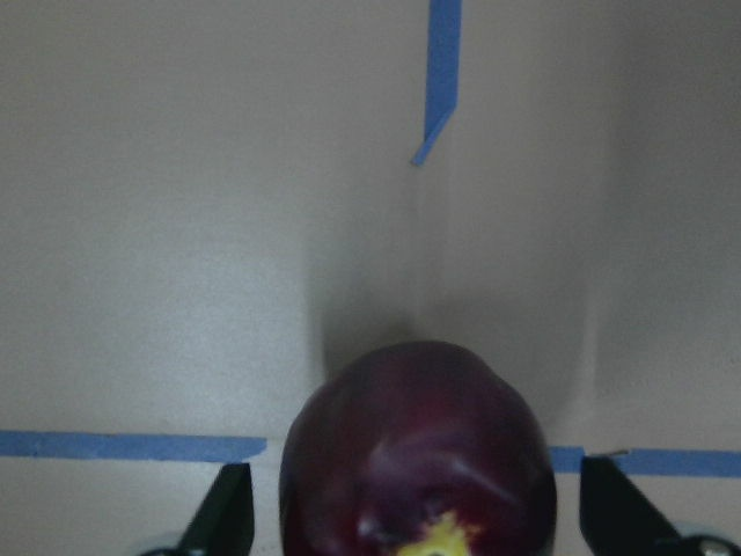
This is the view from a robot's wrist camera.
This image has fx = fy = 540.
### Up-down offset from the TCP line to the dark purple apple, per the wrist camera?
2.5 centimeters up

